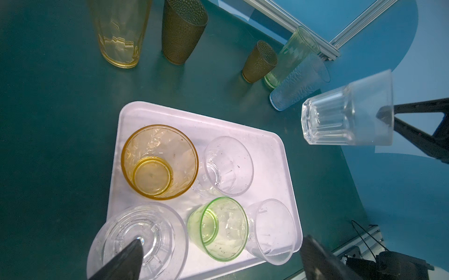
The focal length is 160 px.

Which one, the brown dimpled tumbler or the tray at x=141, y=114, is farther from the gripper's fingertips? brown dimpled tumbler
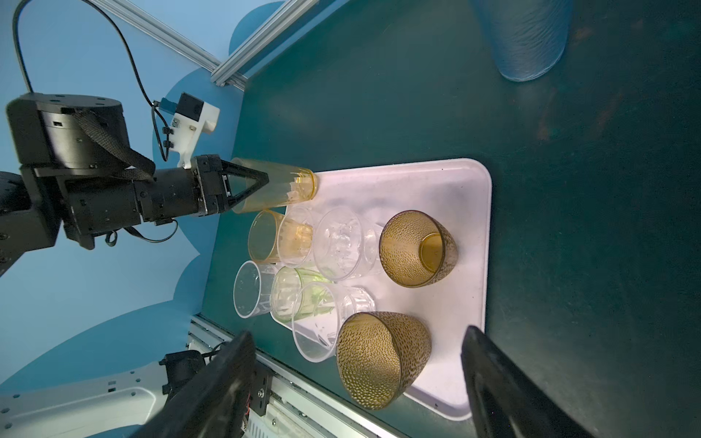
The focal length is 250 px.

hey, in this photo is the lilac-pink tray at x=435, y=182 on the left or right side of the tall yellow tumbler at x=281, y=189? right
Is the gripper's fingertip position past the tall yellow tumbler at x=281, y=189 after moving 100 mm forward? nope
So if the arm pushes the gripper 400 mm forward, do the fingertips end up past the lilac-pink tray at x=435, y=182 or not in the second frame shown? yep
